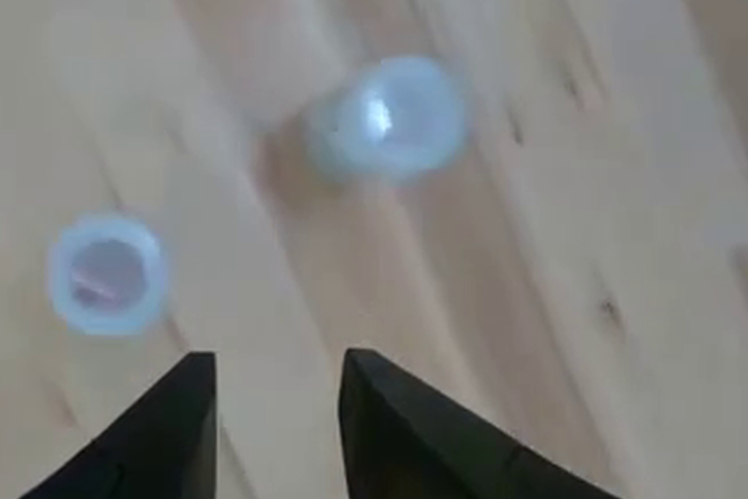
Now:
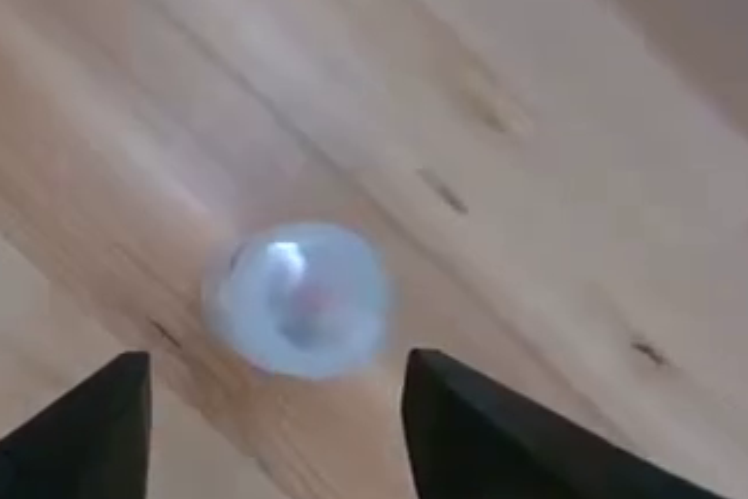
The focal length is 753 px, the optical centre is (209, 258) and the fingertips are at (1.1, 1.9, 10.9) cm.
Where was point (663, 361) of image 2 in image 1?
[619, 323]
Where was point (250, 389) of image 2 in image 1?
[309, 205]
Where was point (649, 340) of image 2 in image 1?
[616, 302]
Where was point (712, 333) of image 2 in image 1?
[664, 321]
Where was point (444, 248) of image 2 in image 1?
[495, 162]
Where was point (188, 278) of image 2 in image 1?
[299, 103]
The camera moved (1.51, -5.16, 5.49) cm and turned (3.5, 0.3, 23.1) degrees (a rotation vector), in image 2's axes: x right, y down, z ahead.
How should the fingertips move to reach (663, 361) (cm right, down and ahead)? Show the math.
In image 1: (619, 323)
Lens distortion: small
Without the rotation = (619, 323) rotated by (-3.5, -0.3, -23.1) degrees = (616, 203)
Shift in y = 203 − 361 = -158 px
Pixels from centre = 203 − 258 = -55 px
Depth = (focal length × move down − pixels from centre × move ahead) / shift = (753 × (-5.16) − (-55) × 5.49) / (-158) = (-3885.48 − (-301.95)) / (-158) = -3583.53 / (-158) = 22.7 cm
Right of the camera ≈ 13.9 cm
Down from the camera ≈ 3.1 cm
Offset = (right, down, depth) − fingertips = (13.9, 3.1, 22.7) − (1.1, 1.9, 10.9) = (12.8, 1.2, 11.8) cm
Between the fingers? no
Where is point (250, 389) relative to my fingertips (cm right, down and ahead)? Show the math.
In image 1: (309, 205)
Lens distortion: small
Without the rotation = (309, 205) rotated by (-3.5, -0.3, -23.1) degrees = (285, 216)
Shift in y = 216 − 389 = -173 px
Pixels from centre = 216 − 258 = -42 px
Depth = (focal length × move down − pixels from centre × move ahead) / shift = (753 × (-5.16) − (-42) × 5.49) / (-173) = (-3885.48 − (-230.58)) / (-173) = -3654.9 / (-173) = 21.1 cm
Right of the camera = (x − centre x) × depth / focal length = (250 − 209) × 21.1 / 753 = 1.1 cm
Down from the camera = (y − centre y) × depth / focal length = (389 − 258) × 21.1 / 753 = 3.7 cm
Offset = (right, down, depth) − fingertips = (1.1, 3.7, 21.1) − (1.1, 1.9, 10.9) = (0.0, 1.8, 10.2) cm
Between the fingers? no
